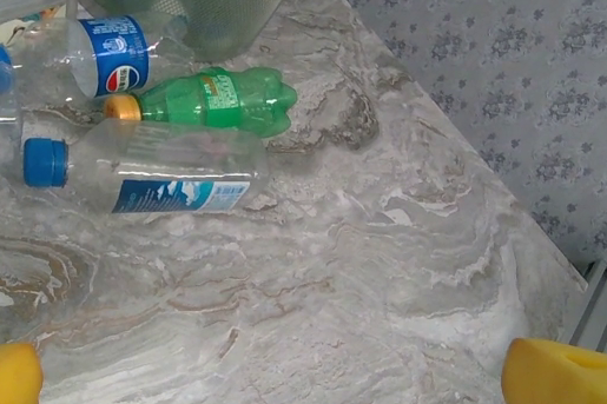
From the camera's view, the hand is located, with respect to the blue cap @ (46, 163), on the right.
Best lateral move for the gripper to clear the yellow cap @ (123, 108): right.
